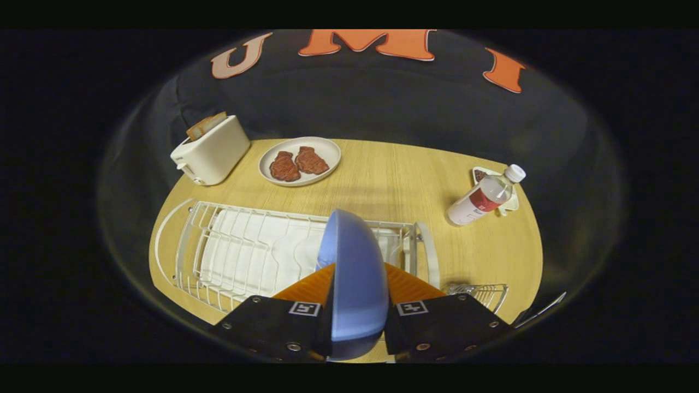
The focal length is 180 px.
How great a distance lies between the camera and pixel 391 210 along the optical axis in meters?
0.336

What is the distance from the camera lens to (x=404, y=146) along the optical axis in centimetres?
43.8

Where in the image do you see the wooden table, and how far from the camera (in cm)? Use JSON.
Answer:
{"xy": [393, 180], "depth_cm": 37.5}

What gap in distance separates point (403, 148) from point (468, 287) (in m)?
0.393

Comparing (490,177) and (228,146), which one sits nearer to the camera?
(490,177)

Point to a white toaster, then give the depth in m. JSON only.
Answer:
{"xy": [210, 153], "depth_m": 0.296}

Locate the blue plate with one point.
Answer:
(354, 273)

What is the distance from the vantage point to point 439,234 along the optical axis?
0.309 m

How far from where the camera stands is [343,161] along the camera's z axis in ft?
1.331

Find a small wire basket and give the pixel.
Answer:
(483, 295)

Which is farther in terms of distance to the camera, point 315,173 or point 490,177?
point 315,173

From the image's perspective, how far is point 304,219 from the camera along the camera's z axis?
0.314m

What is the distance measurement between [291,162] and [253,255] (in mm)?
247

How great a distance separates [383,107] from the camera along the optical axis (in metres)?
0.418

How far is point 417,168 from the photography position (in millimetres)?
395

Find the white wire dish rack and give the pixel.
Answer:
[246,254]

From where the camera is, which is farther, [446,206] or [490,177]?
[446,206]

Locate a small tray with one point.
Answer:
[510, 202]

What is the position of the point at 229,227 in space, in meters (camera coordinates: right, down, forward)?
(-0.262, 0.057, 0.306)

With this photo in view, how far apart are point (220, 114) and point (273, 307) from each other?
0.506m

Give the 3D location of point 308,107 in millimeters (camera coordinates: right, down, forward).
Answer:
(-135, -324, 444)

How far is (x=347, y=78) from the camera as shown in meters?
0.348

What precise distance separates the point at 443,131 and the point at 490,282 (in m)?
0.472
